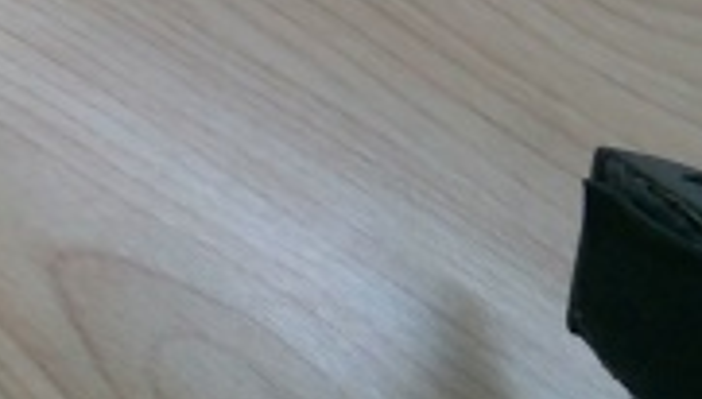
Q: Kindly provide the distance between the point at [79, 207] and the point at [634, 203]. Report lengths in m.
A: Around 0.077 m
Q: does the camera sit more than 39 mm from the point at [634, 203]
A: Yes
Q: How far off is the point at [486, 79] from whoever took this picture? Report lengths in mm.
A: Around 146 mm
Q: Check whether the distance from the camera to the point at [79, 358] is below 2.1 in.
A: No
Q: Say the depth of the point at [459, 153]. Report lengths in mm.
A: Around 140 mm
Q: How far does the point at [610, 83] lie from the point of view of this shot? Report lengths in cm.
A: Around 14.9 cm
